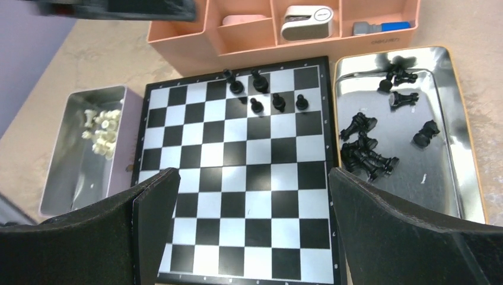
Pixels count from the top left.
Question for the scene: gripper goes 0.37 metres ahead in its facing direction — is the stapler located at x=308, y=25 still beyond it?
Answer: No.
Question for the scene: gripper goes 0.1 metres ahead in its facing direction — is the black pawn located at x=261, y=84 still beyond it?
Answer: Yes.
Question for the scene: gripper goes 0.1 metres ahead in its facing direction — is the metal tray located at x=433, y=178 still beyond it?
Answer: No.
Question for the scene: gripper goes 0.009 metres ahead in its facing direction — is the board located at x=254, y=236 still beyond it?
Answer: Yes.
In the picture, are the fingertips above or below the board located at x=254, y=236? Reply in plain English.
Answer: In the picture, the fingertips are above the board located at x=254, y=236.
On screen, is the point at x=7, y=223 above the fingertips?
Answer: No.
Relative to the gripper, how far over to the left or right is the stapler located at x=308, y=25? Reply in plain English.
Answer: I need to move sideways to line up with the stapler located at x=308, y=25, and the move is 65 millimetres right.
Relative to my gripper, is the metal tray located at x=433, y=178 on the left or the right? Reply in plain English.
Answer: The lateral correction needed for the metal tray located at x=433, y=178 is to the right.
